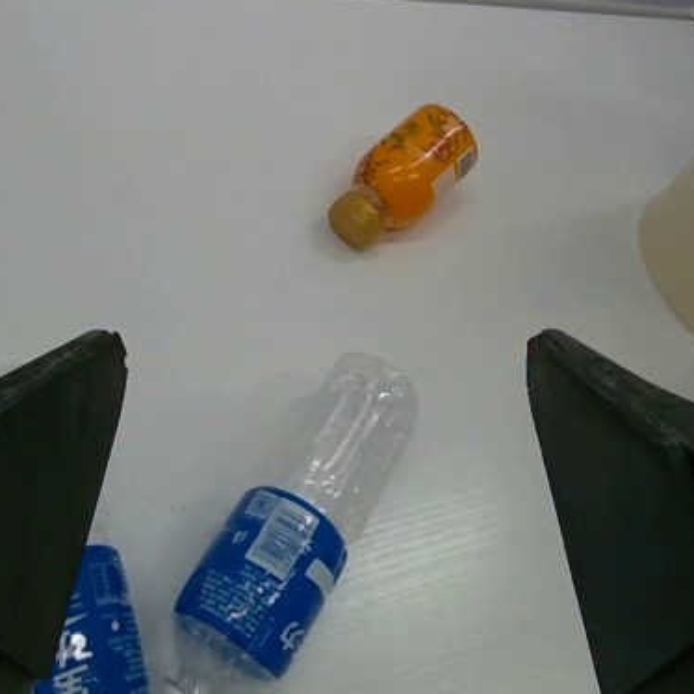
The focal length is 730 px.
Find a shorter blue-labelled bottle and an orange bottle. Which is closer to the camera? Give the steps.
Shorter blue-labelled bottle: pixel (251, 600), depth ≈ 32.1 cm
Orange bottle: pixel (420, 160), depth ≈ 50.9 cm
Comparison: 32.1 < 50.9
Closer to the camera: shorter blue-labelled bottle
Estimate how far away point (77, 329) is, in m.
0.42
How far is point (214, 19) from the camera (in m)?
0.62
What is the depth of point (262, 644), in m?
0.31
